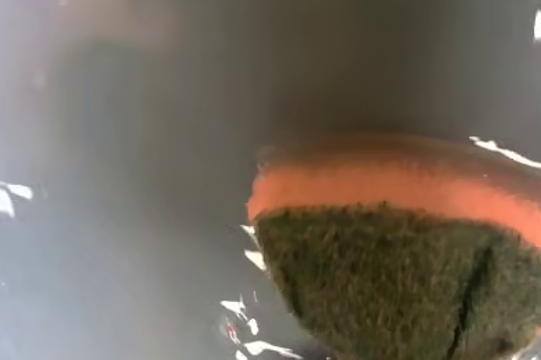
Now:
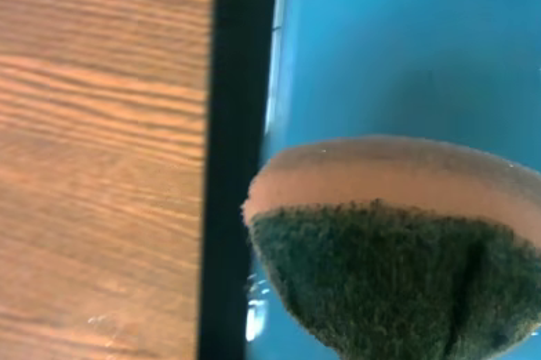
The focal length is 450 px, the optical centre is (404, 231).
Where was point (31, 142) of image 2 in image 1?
out of view
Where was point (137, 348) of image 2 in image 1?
out of view
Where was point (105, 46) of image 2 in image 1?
out of view
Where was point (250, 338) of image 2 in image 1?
out of view
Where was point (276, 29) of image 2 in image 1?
out of view
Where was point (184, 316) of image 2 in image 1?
out of view
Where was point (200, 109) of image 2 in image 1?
out of view
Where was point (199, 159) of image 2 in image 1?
out of view
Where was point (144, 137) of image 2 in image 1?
out of view
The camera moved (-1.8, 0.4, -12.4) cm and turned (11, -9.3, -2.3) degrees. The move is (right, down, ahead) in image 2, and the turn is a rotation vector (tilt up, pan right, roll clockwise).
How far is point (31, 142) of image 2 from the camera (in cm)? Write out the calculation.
Same point in image 1: out of view, so can't triangulate
Estimated depth ~ 24.5 cm
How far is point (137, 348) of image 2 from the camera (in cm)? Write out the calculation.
Same point in image 1: out of view, so can't triangulate
Estimated depth ~ 27.4 cm
